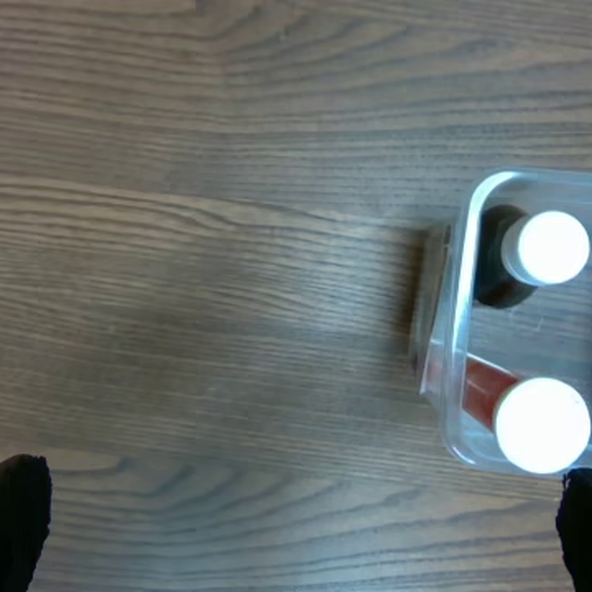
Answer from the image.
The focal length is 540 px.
how far forward along the approach axis is the container @ (540, 337) relative to the finger tips
1. 21.5 centimetres
2. 14.4 centimetres
3. 32.2 centimetres
4. 48.2 centimetres
1
To get my fingers lined up with the container @ (540, 337), which way and how far do I move sideways?
1. left by 14.7 centimetres
2. right by 14.7 centimetres
2
